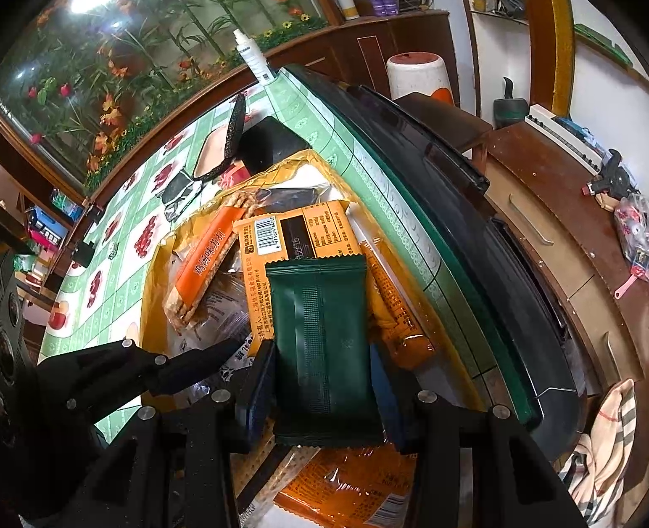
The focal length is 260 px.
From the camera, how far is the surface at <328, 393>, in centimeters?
I'd say 10.5 cm.
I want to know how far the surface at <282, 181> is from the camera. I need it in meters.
Close to 0.233 m.
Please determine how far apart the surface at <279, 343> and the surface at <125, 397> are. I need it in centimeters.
It's about 9.3 cm.
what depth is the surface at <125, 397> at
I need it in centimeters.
Looks like 9.3 cm.
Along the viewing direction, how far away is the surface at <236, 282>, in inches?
About 6.8 in.
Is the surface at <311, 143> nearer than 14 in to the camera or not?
yes
